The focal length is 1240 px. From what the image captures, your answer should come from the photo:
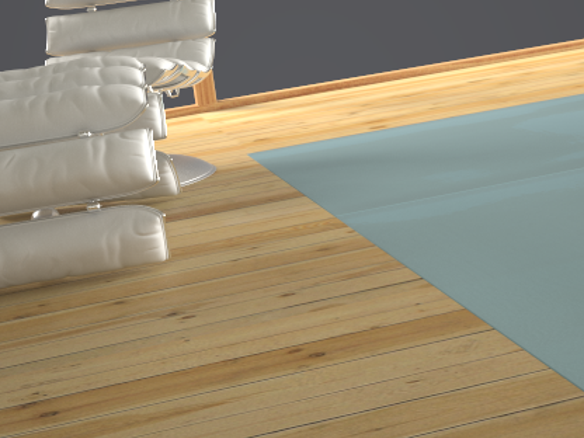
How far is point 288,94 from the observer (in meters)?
5.25

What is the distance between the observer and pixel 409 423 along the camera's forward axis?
1.68 m

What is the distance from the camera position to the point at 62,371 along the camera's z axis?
2.10 m

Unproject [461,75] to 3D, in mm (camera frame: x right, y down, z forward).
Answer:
(711, -602, 5190)

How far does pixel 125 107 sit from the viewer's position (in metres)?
2.68

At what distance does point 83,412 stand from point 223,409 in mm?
224

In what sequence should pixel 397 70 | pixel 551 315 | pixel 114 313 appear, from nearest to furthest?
pixel 551 315, pixel 114 313, pixel 397 70

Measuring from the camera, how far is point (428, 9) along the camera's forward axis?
535cm

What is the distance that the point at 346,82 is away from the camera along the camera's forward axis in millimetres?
5303

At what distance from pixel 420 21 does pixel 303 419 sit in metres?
3.81

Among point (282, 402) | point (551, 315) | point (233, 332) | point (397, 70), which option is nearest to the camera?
point (282, 402)

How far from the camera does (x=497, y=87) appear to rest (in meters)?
4.66

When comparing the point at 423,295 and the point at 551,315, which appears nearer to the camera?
the point at 551,315

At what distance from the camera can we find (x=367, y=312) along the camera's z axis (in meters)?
2.17

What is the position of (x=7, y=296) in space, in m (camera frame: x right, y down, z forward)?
(-0.59, 0.16, 2.64)

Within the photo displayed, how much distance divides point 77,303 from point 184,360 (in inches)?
19.9

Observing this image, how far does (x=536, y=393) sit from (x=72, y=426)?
0.66 m

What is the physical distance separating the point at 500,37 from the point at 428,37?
13.1 inches

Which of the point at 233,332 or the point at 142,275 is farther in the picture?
the point at 142,275

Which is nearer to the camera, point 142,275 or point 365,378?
point 365,378

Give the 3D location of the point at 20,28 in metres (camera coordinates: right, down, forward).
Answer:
(-1.10, -0.76, 4.98)

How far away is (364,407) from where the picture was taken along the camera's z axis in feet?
5.75

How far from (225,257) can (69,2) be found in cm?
160
